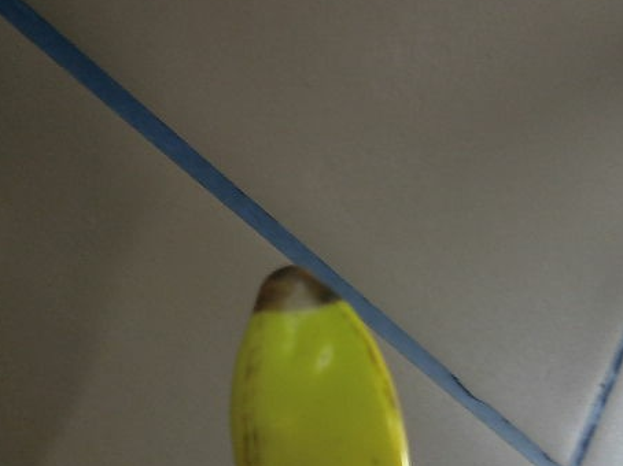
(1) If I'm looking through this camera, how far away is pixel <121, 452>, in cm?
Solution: 23.1cm.
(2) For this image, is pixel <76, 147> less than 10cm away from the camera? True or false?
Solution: False.
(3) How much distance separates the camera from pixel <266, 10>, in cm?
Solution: 27.5cm.
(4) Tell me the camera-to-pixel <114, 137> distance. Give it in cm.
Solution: 24.1cm.
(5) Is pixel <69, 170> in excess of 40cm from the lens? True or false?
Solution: False.
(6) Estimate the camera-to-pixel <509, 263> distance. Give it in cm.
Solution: 31.8cm.
